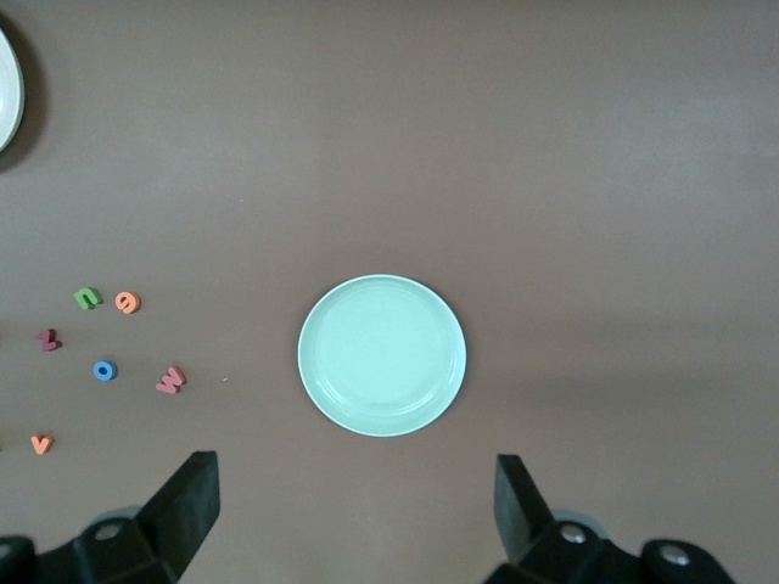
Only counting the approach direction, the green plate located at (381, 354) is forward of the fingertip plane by 406 mm.
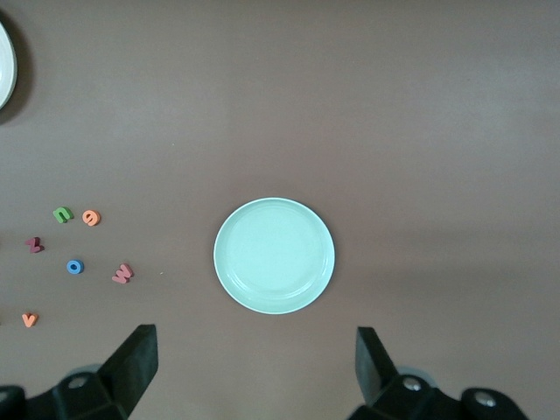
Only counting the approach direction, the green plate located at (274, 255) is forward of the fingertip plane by 406 mm.
